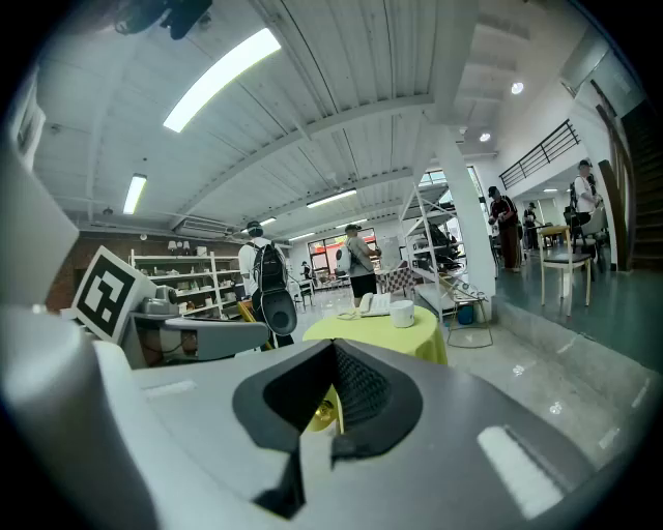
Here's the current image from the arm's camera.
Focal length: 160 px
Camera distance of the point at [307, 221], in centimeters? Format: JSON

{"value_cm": 491.2}

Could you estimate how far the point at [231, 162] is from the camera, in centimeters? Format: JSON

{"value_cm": 187.9}

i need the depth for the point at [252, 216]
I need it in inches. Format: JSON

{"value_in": 160.0}

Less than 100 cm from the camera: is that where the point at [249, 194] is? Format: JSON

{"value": false}

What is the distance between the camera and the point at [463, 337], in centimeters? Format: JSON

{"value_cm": 125.3}

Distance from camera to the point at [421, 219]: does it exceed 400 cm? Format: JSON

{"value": false}

